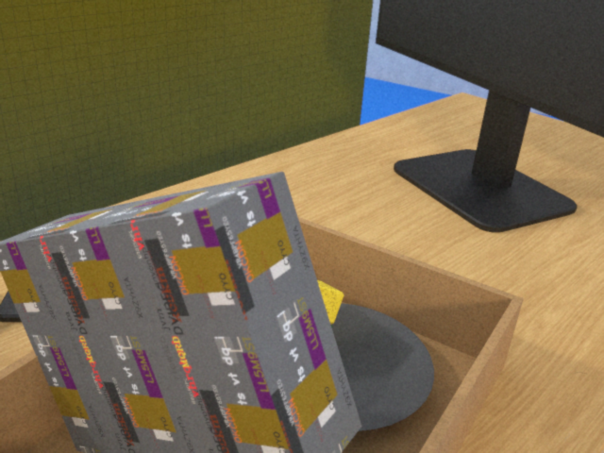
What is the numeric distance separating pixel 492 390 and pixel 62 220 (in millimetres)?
367

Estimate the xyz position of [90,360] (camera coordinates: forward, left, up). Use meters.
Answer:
(0.376, 0.131, -0.083)

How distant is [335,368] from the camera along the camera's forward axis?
0.339 metres

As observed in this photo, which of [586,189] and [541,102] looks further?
[586,189]

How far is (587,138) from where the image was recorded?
1074 mm

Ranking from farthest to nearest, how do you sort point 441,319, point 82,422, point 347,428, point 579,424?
point 441,319 > point 579,424 > point 82,422 > point 347,428

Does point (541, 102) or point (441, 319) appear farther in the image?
point (541, 102)

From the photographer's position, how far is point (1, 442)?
1.338ft

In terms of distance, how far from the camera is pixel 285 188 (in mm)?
320

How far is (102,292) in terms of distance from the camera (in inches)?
13.47

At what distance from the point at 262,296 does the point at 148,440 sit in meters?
0.142

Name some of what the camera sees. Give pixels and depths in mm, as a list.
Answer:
- box [184,325]: 312 mm

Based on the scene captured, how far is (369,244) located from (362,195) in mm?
267

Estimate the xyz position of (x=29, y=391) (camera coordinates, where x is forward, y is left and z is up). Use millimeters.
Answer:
(415, 186, -112)

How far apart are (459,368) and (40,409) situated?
0.337m

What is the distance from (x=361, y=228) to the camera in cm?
74.4

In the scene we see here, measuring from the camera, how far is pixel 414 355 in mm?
517

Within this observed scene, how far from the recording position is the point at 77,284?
353mm
